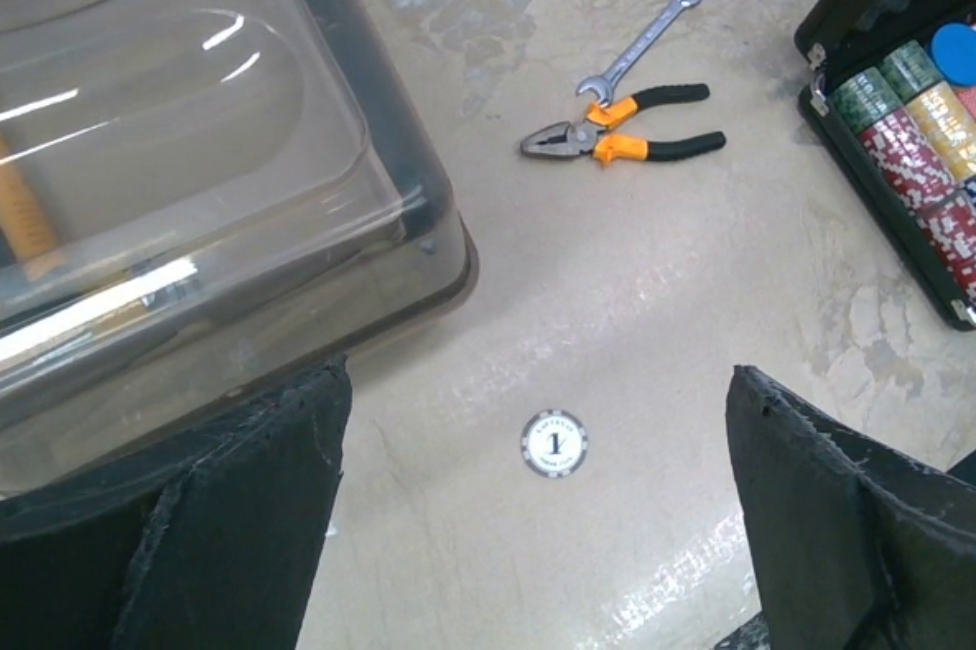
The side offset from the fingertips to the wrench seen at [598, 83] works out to 2.4 cm to the right.
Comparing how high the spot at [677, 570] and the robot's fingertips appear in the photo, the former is lower.
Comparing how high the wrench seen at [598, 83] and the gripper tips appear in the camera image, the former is higher.
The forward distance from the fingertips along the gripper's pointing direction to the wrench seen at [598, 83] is 34.2 cm.
